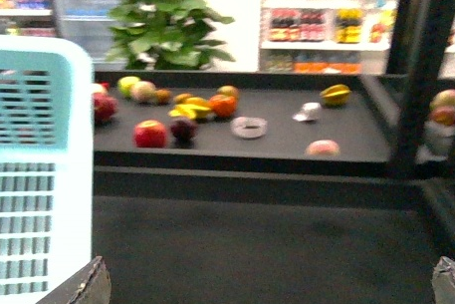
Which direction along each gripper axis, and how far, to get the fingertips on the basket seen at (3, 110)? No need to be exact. 26 cm left; 8 cm down; 33 cm forward.
